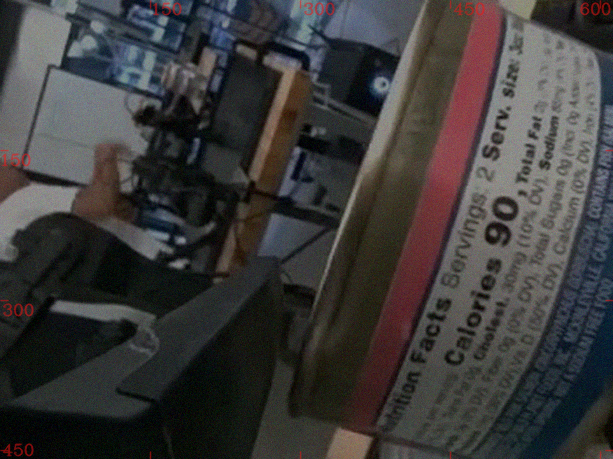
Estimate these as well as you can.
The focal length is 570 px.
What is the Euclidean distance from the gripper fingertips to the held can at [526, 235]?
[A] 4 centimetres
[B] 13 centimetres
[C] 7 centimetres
[A]
